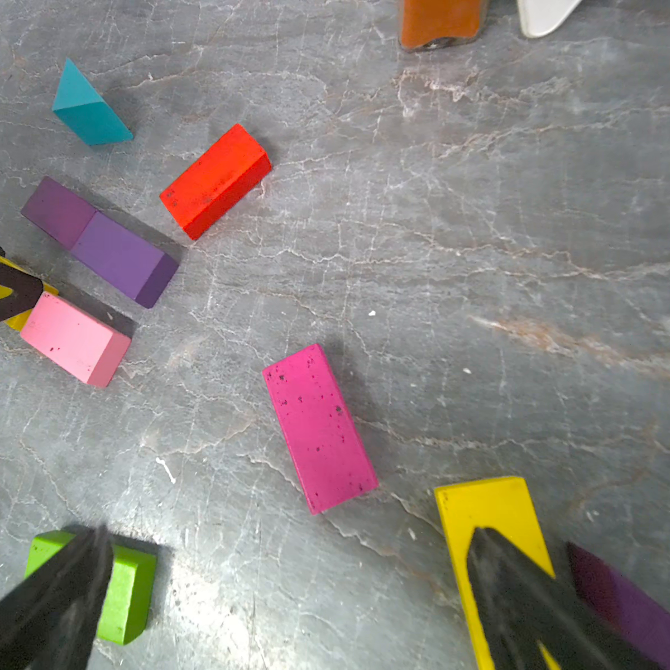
The Euclidean distance from the gripper fingertips to the green block is 11.2 centimeters.
The left-right offset of the pink brick located at x=67, y=336 with respect to the end effector is 12.3 centimeters left.
The forward offset of the pink brick located at x=67, y=336 from the gripper's fingertips along the gripper's axis is 12.0 centimeters.
